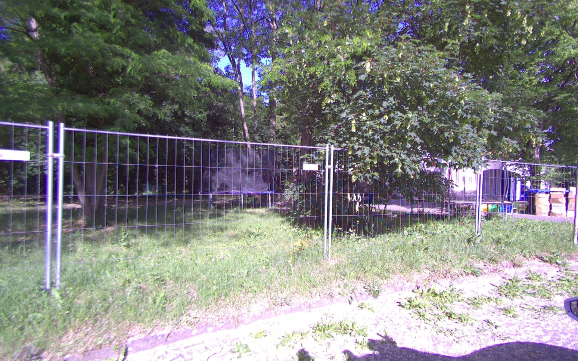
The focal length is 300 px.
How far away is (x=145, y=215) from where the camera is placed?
10.4 metres

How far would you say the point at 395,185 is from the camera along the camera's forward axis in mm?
7998

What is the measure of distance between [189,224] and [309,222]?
3.43 m

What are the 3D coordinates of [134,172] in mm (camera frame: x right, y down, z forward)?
(-12078, -722, 22844)

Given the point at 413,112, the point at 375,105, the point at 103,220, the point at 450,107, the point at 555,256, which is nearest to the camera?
the point at 450,107

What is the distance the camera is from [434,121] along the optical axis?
16.1ft

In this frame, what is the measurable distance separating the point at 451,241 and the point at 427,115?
108 inches

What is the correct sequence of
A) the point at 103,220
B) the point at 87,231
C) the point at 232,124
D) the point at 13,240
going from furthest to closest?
1. the point at 232,124
2. the point at 103,220
3. the point at 87,231
4. the point at 13,240

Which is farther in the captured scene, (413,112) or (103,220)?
(103,220)

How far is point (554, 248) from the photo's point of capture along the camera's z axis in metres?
6.02

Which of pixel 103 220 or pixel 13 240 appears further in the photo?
pixel 103 220

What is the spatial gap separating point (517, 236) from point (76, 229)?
33.2 feet

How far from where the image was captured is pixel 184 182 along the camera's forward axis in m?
23.7

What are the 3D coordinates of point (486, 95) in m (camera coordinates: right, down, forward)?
(2.49, -1.06, 3.77)

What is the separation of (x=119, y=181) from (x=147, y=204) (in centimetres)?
1554

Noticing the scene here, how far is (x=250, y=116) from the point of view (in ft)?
58.2

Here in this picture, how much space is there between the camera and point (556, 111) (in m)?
16.8

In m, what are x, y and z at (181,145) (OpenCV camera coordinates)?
(-6.88, -2.25, 18.67)

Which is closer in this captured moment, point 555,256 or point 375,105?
point 375,105

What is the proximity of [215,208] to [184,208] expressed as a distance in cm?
159

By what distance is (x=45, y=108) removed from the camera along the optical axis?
5.65 m

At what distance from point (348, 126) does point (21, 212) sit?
41.0 feet

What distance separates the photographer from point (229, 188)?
41.9 feet
